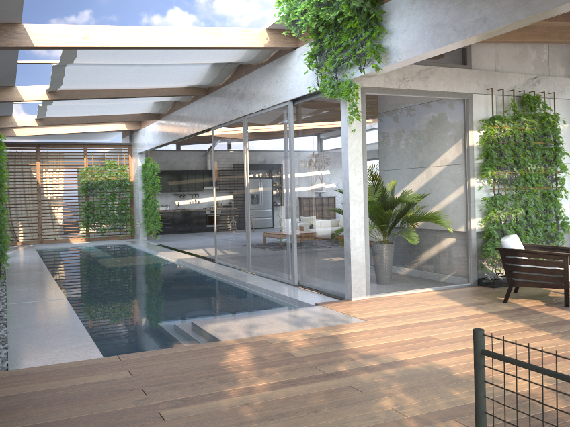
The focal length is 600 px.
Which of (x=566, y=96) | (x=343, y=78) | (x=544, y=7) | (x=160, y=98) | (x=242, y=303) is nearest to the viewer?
(x=544, y=7)

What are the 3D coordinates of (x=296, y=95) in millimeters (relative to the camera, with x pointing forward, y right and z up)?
(8510, 159, 1703)

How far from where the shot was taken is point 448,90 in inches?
313

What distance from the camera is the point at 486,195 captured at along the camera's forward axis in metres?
8.31

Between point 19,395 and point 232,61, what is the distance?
21.4 ft

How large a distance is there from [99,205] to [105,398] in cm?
1572

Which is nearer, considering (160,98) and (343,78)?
(343,78)

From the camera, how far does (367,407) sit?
12.3 feet

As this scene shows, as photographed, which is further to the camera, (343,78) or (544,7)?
(343,78)

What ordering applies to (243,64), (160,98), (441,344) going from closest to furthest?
(441,344)
(243,64)
(160,98)

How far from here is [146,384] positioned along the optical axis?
14.2 ft

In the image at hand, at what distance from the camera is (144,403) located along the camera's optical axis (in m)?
3.94

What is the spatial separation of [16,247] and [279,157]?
11.1 m

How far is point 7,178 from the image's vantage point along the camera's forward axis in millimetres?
10061

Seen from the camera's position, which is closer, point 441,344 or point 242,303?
point 441,344

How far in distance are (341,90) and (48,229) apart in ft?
47.9

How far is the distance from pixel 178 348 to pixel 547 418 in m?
3.07

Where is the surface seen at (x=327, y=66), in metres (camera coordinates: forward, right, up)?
(7.31, 0.53, 1.82)

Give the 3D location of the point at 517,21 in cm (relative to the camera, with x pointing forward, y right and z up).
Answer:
(485, 191, 158)

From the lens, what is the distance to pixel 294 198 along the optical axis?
8777mm

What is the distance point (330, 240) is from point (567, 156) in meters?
3.99

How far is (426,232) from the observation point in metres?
7.90

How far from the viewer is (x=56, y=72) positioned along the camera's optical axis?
951 centimetres
